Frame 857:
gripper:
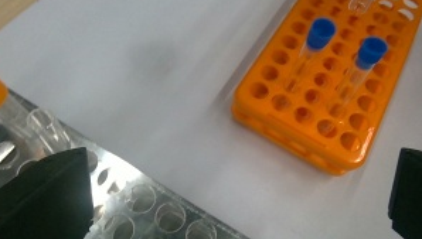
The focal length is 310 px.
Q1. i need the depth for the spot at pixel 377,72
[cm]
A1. 30.8 centimetres

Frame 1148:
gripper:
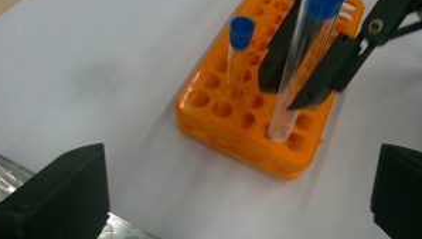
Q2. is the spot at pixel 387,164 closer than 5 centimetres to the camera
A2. No

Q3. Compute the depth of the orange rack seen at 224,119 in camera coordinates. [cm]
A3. 25.9 centimetres

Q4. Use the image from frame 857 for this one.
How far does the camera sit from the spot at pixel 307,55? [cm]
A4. 22.7 centimetres

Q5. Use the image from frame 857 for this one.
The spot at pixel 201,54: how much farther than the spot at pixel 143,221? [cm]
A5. 15.5 centimetres

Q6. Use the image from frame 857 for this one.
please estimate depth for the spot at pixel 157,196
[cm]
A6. 20.2 centimetres

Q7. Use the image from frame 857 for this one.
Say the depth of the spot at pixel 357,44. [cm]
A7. 31.0 centimetres

